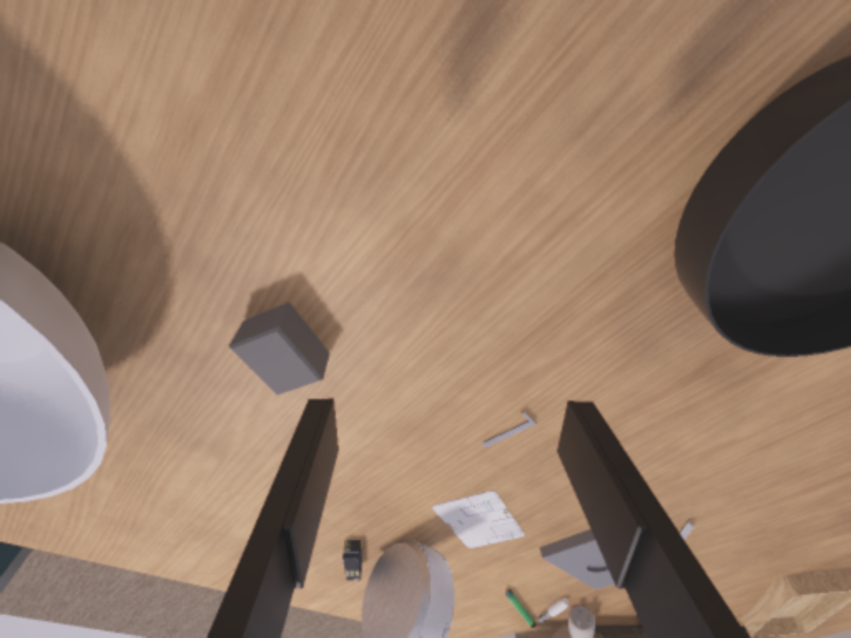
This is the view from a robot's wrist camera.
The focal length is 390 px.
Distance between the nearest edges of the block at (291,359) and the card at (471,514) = 17.7 cm
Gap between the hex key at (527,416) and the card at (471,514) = 6.1 cm
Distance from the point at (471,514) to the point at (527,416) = 13.1 cm
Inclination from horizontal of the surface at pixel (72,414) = 48 deg
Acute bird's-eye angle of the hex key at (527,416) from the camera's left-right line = 38 deg
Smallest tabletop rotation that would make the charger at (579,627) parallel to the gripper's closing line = 76 deg
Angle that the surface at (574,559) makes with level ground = 0 deg
